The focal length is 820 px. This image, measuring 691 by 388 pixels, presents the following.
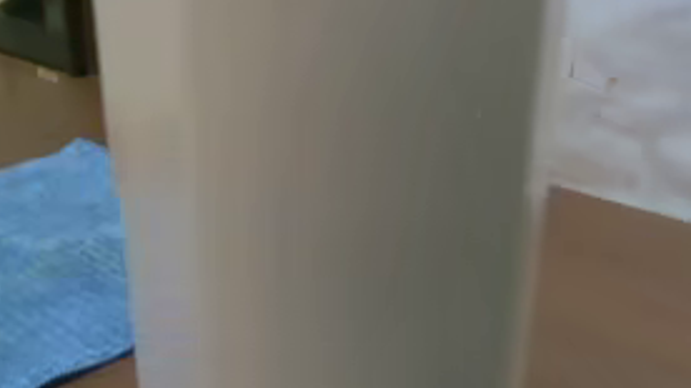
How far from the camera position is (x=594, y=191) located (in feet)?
1.812

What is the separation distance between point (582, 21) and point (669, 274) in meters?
0.175

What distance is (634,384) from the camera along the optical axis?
0.356 meters

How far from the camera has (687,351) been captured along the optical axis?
0.379m

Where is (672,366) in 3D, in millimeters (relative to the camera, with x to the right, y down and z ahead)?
(146, 78, 367)

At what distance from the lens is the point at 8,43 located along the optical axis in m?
1.264

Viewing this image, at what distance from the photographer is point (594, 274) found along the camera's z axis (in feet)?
1.477

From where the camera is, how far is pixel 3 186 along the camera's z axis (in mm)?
590

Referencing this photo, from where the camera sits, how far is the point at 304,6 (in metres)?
0.048

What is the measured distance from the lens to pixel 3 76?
4.297ft

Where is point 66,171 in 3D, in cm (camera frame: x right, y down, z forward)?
(-21.0, -1.6, 61.3)

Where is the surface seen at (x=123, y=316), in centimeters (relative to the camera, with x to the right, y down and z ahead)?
(-11.4, 6.3, 41.4)

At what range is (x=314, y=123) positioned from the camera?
0.050m
